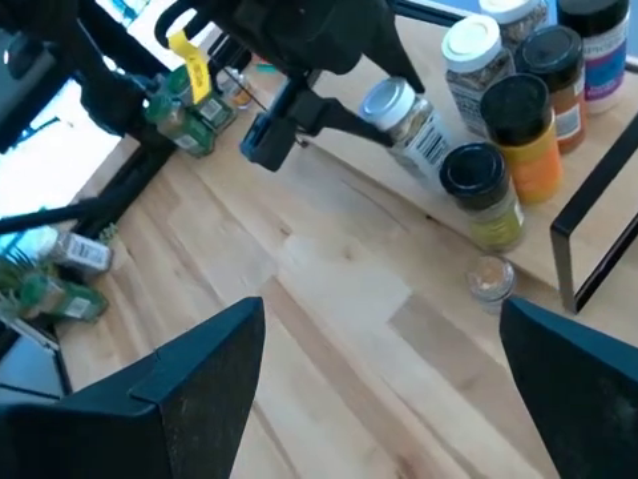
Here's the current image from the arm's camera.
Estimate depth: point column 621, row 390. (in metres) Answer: 0.063 m
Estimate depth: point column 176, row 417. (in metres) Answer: 0.064 m
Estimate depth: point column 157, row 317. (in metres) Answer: 0.625 m
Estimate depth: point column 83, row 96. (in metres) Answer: 0.620 m
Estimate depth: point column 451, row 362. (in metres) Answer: 0.388 m
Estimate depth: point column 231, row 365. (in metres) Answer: 0.084 m
